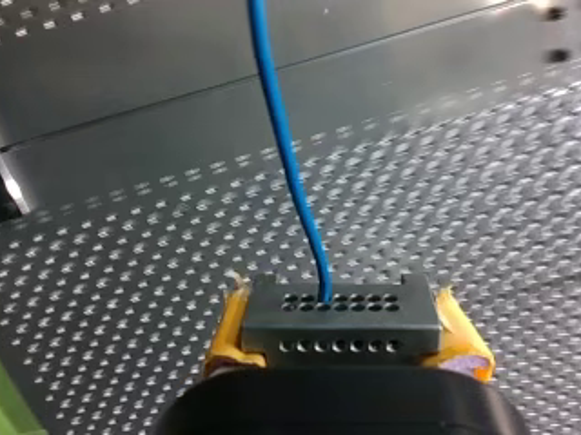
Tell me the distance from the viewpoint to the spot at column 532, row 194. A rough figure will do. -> 43 cm
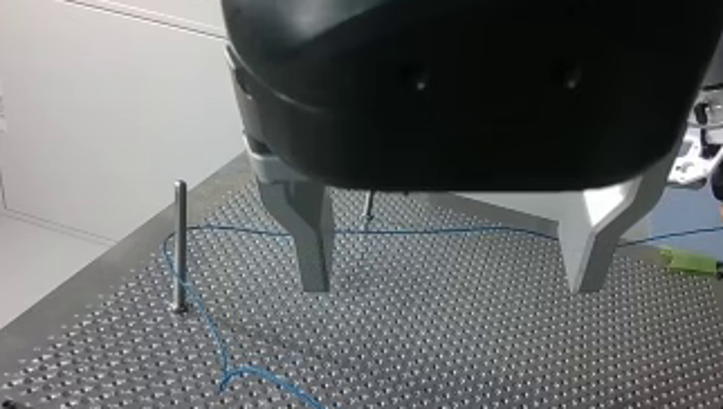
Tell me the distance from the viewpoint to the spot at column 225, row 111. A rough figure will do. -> 173 cm
